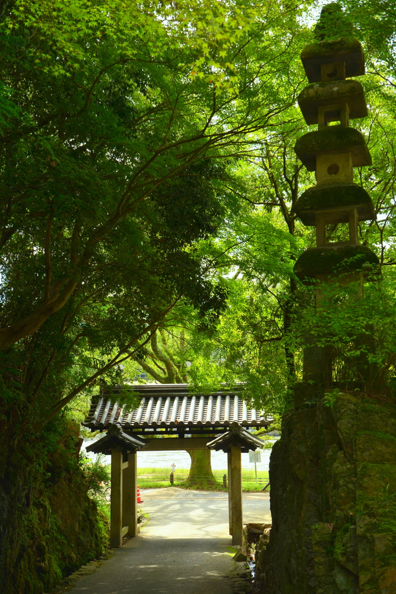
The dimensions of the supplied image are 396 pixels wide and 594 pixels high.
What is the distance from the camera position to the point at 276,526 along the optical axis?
23.0 feet

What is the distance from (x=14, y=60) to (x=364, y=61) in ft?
14.9

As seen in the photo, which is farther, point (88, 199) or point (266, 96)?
point (266, 96)

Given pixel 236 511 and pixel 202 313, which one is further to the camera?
pixel 236 511

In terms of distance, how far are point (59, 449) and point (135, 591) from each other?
10.8ft

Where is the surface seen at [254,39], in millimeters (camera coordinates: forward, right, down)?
(6242, 692, -3165)

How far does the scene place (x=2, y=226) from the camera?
238 inches

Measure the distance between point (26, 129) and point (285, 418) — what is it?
15.4ft

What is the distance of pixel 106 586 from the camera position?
8430mm

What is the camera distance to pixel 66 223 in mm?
7031

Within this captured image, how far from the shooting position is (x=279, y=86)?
7.92 metres

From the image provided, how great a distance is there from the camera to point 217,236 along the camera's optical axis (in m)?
8.12

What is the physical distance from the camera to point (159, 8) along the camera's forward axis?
4785mm

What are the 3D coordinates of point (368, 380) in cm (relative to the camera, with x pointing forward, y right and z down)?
(570, 191, 93)

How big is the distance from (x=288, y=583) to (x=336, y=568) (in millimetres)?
1301

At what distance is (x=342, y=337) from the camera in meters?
5.49

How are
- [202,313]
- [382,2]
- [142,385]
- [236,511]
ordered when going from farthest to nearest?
[142,385], [236,511], [202,313], [382,2]

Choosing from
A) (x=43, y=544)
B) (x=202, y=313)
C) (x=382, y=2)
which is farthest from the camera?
(x=43, y=544)

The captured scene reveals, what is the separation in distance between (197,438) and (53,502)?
440 centimetres

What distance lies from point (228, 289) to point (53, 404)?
379cm

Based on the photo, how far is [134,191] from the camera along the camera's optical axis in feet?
21.2

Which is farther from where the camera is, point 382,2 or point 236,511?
point 236,511

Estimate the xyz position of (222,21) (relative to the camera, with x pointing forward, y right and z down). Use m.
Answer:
(4.21, 0.21, -2.29)
